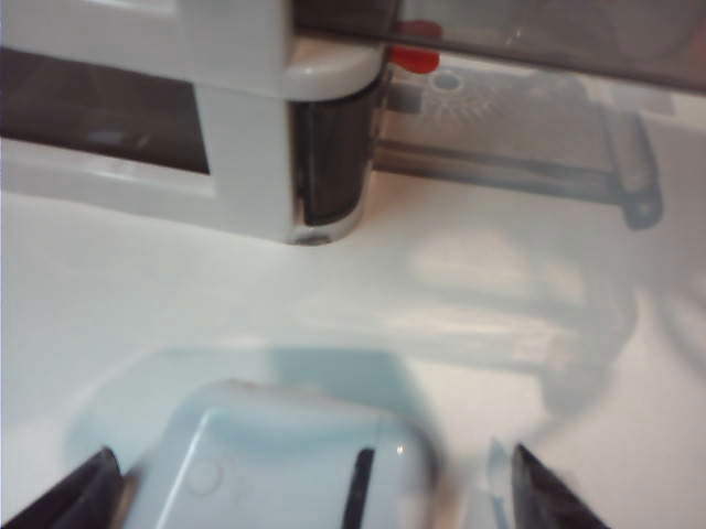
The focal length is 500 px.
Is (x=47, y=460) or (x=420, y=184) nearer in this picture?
(x=47, y=460)

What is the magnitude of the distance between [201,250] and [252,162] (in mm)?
35

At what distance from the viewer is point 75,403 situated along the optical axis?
4.56 inches

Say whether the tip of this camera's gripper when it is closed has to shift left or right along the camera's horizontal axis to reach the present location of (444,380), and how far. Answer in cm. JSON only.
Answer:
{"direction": "right", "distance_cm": 3.0}

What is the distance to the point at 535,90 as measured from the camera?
204 millimetres

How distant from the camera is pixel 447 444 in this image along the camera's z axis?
11.7 centimetres

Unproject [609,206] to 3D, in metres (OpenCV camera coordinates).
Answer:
(0.082, -0.020, 0.167)

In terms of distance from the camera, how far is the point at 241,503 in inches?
4.10

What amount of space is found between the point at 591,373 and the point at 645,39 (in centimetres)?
8.0

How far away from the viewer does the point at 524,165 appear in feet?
0.579

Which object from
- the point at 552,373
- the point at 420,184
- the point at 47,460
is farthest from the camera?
the point at 420,184

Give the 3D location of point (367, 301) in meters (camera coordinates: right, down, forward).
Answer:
(0.002, 0.010, 0.138)

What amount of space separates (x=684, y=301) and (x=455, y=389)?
0.077 m

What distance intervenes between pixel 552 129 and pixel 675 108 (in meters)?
0.059

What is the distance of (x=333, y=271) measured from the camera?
14.3cm

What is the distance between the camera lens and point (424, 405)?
4.80 inches

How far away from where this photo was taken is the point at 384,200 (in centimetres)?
16.2

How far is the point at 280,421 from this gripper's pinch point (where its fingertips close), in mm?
23

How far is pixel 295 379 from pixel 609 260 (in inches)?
3.99

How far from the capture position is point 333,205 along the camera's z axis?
0.138m

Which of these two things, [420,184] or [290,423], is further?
[420,184]

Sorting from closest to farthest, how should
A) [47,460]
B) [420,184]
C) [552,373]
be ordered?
[47,460], [552,373], [420,184]

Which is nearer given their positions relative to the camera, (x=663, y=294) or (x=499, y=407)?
(x=499, y=407)

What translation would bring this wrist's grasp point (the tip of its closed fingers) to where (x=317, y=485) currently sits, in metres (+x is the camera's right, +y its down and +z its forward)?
(0.000, 0.009, 0.012)

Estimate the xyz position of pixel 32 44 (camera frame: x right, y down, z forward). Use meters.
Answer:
(-0.070, -0.047, 0.106)

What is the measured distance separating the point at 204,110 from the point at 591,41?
0.085 metres
